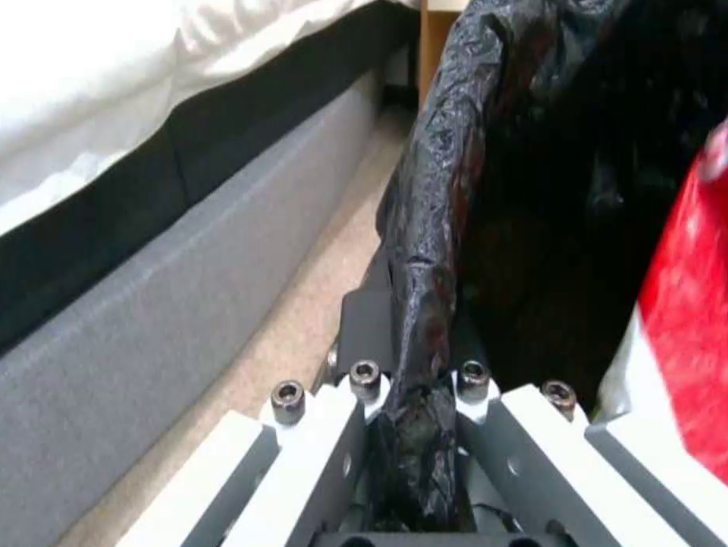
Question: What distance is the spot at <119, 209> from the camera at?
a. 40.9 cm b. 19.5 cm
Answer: a. 40.9 cm

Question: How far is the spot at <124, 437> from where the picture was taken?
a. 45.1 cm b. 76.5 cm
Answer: a. 45.1 cm

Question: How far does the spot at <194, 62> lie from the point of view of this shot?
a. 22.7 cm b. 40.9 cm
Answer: b. 40.9 cm

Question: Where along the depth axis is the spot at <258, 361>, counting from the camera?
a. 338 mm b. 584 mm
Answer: b. 584 mm

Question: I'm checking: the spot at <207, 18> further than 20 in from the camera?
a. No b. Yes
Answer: a. No

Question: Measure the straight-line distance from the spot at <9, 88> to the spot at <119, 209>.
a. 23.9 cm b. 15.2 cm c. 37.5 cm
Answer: b. 15.2 cm

